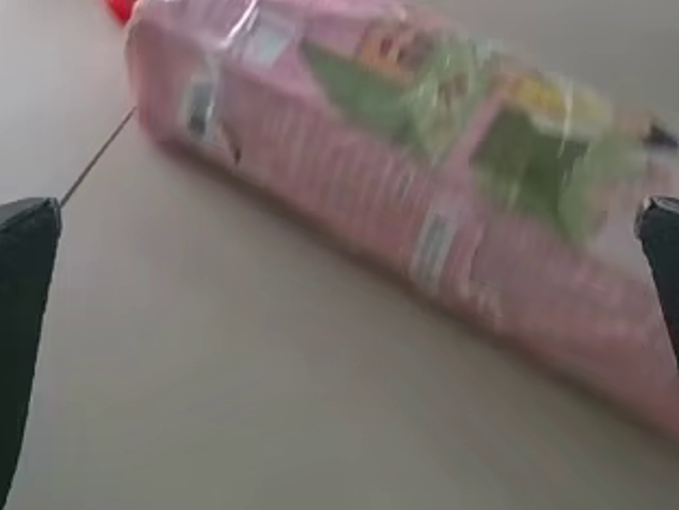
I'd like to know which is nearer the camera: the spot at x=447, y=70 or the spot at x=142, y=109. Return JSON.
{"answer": "spot at x=447, y=70"}

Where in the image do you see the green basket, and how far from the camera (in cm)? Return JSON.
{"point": null, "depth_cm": null}

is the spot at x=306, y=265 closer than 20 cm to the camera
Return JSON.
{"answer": false}

